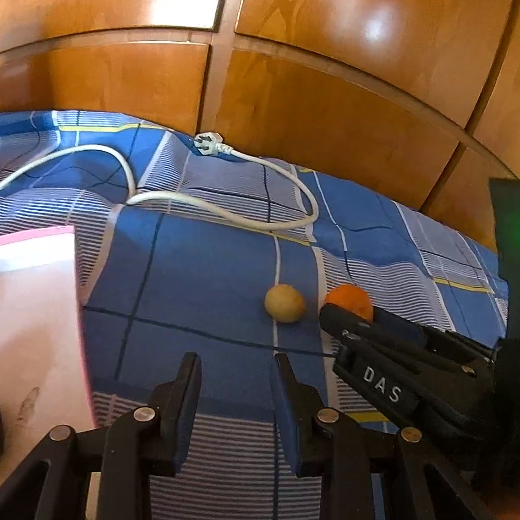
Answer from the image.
To push the blue checked cloth seen at (171,280) off the farther of the photo's left and right edges, which side of it do I poke, right or left?

Left.

Is the pixel column number of the blue checked cloth seen at (171,280) higher than that of the image's centre column?

No.

I want a half-size crop that excludes the part of the pink-rimmed white cardboard box seen at (1,301). Which half do I discard, right or left?

Left.

